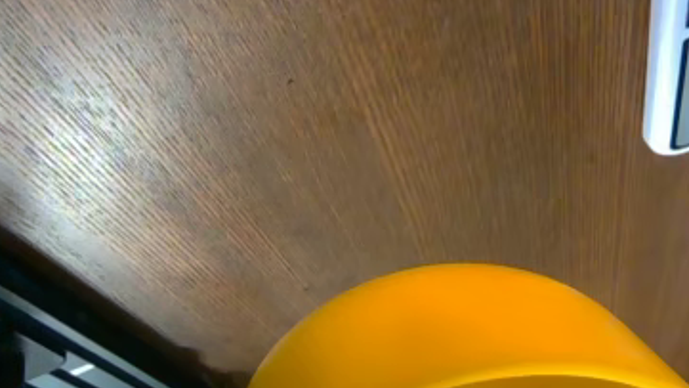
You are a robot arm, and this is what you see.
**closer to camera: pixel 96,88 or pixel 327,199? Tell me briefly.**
I'd say pixel 96,88.

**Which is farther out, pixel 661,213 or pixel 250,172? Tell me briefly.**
Pixel 661,213, I'd say.

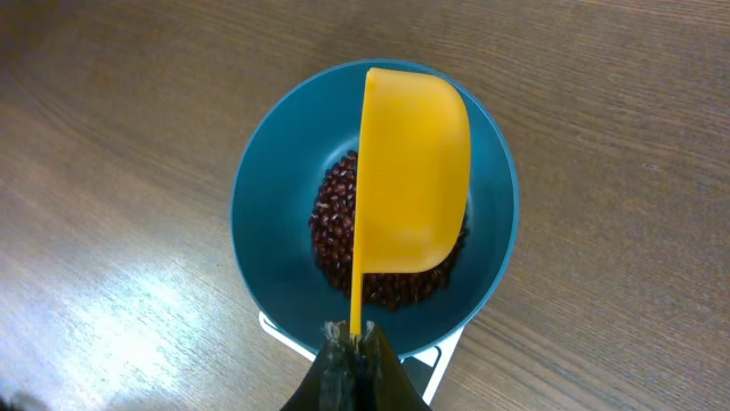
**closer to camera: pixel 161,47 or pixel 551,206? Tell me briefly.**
I'd say pixel 551,206.

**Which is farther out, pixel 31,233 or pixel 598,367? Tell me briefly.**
Pixel 31,233, I'd say.

